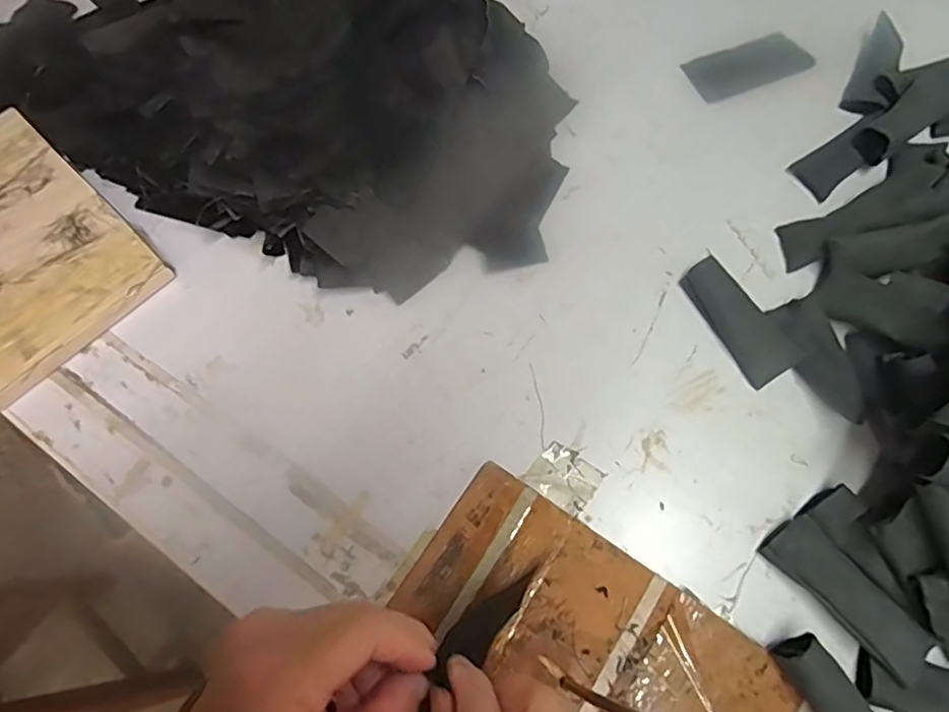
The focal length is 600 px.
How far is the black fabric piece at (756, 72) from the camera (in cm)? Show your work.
Edges: (692, 84), (802, 48)
True size ≈ 11.3 cm
Size in pixels = √((802 - 692)² + (84 - 48)²) = 116 px
Depth = focal length × true size / size in pixels = 600 × 11.3 / 116 = 58.4 cm
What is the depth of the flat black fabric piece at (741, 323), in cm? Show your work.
Edges: (697, 263), (781, 374)
True size ≈ 10.9 cm
Size in pixels = √((781 - 697)² + (374 - 263)²) = 139 px
Depth = focal length × true size / size in pixels = 600 × 10.9 / 139 = 47.1 cm
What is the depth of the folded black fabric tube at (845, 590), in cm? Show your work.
Edges: (776, 528), (922, 672)
True size ≈ 13.1 cm
Size in pixels = √((922 - 776)² + (672 - 528)²) = 205 px
Depth = focal length × true size / size in pixels = 600 × 13.1 / 205 = 38.3 cm
